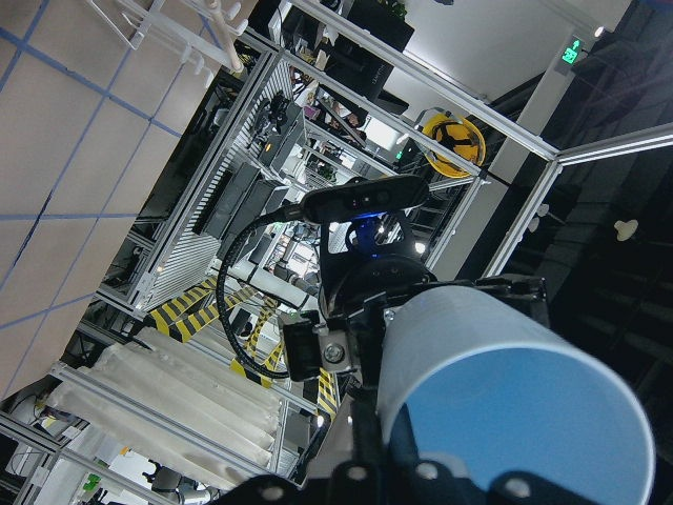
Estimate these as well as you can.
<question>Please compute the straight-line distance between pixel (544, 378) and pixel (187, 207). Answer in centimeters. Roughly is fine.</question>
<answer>about 173 centimeters</answer>
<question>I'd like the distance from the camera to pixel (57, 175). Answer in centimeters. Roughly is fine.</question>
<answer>about 81 centimeters</answer>
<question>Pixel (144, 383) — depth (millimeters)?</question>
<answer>about 2482 millimeters</answer>
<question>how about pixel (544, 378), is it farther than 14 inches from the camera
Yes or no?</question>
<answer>no</answer>
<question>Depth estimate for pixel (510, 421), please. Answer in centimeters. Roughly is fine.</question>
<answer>about 19 centimeters</answer>
